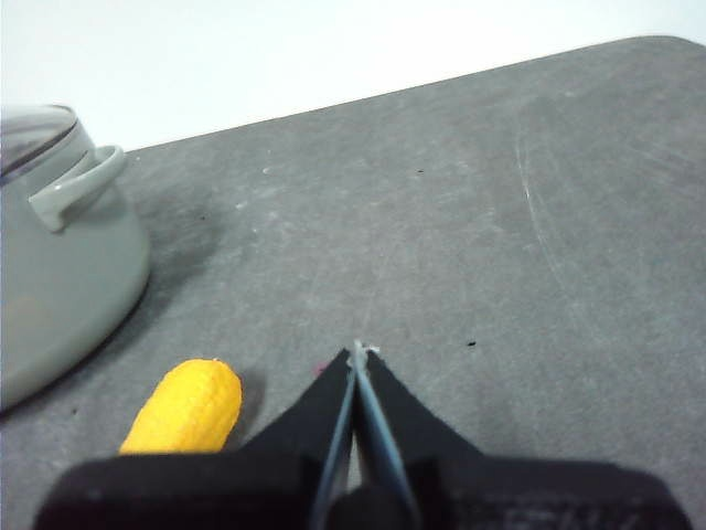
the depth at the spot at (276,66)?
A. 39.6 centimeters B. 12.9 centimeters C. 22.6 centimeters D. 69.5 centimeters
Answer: D
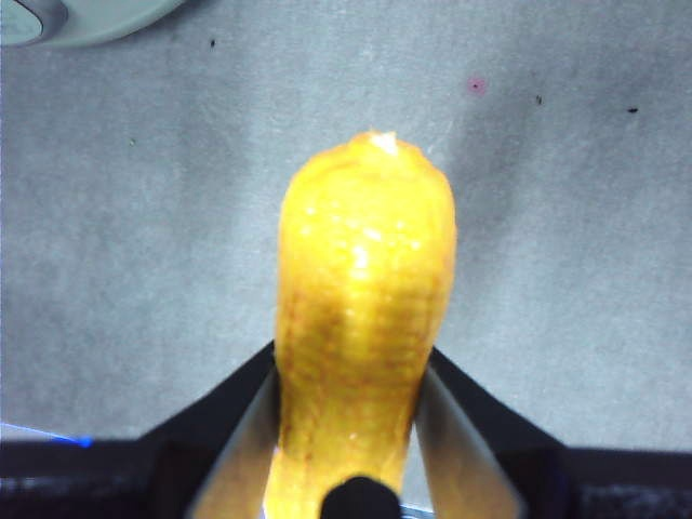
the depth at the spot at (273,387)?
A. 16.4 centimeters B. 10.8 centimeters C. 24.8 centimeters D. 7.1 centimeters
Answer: B
